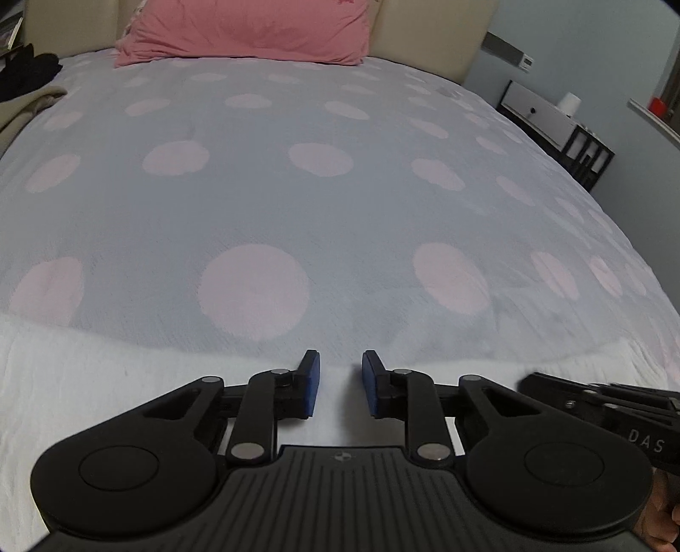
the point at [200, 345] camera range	15.3 cm.
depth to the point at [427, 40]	92.8 cm.
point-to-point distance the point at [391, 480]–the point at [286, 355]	11.5 cm.
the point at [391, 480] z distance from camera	5.4 cm.
